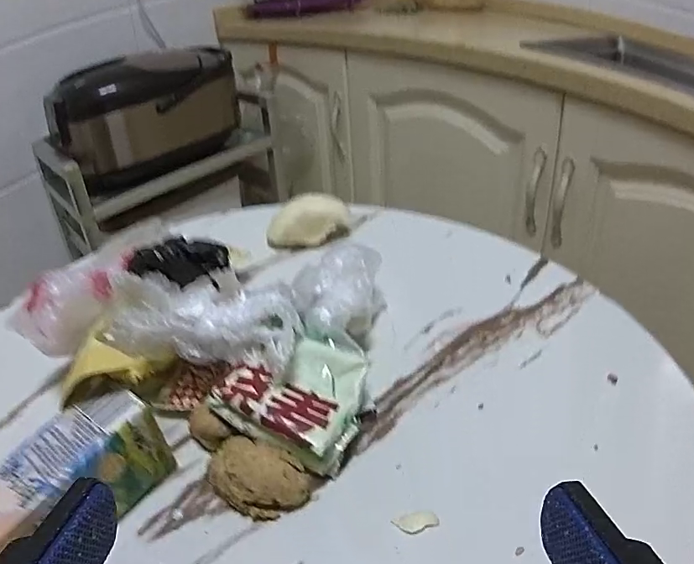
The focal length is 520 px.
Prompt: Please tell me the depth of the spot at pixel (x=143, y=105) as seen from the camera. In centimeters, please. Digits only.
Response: 79.7

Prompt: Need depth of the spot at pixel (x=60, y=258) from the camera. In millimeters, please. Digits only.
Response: 1074

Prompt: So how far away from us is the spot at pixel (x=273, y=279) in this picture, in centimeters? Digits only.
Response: 38.3

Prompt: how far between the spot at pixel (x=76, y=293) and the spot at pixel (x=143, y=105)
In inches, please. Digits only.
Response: 25.1

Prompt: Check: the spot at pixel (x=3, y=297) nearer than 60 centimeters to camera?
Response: no

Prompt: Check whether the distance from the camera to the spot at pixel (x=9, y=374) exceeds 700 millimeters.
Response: no

